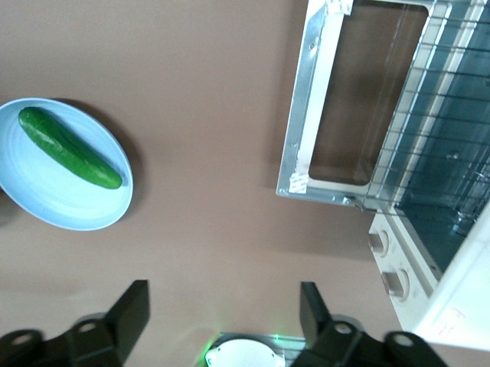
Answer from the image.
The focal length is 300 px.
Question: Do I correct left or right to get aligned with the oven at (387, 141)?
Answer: right

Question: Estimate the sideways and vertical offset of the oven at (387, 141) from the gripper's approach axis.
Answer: right: 187mm, up: 79mm

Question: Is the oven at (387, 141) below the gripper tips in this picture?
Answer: no

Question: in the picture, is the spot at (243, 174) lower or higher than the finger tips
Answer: higher

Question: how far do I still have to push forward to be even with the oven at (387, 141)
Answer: 237mm

